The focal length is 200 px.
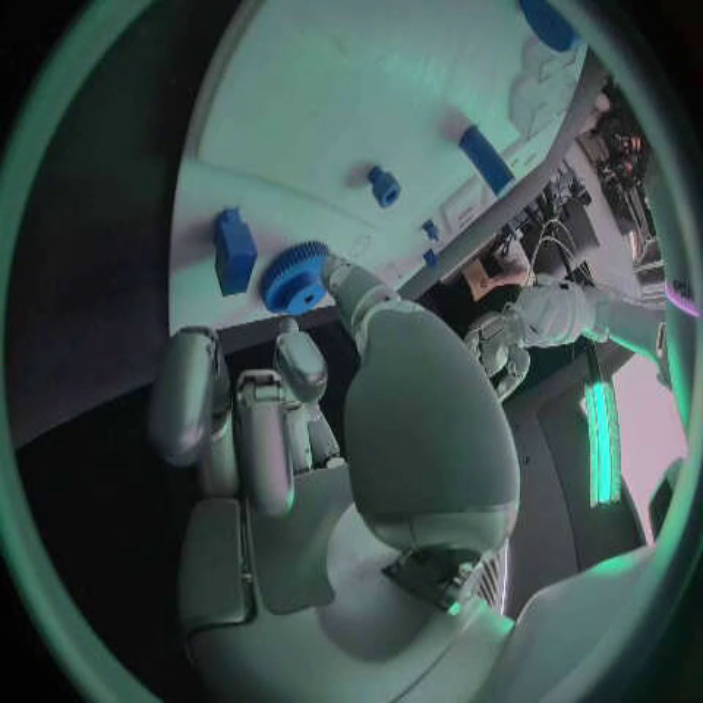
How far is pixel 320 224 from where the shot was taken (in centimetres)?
12.2

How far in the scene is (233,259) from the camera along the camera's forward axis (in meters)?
0.06

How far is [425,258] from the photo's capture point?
0.30 meters

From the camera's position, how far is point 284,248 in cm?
12.2

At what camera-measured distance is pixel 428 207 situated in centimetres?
16.9

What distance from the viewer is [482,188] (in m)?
0.18

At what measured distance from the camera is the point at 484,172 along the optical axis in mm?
87

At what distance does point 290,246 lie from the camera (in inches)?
4.86

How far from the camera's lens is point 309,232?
0.12 metres
